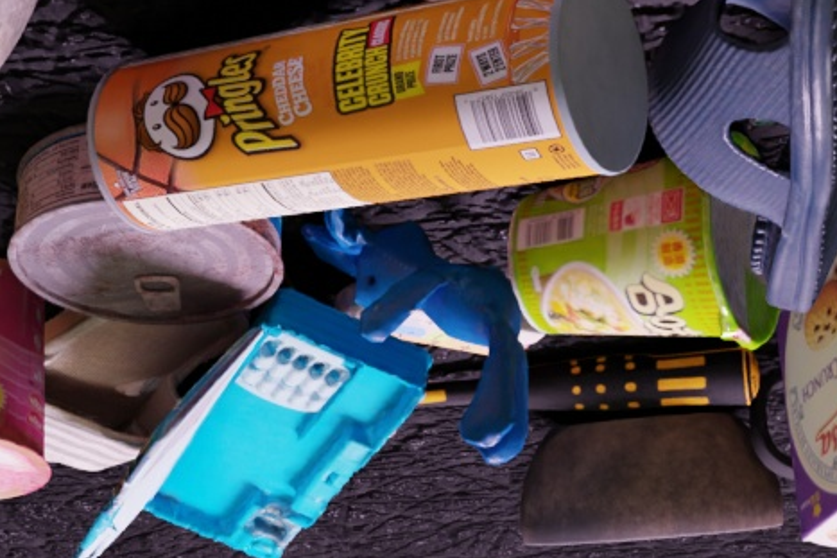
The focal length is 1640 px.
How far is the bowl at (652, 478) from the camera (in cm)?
102.1
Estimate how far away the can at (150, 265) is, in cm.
79.4
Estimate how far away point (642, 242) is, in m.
0.726
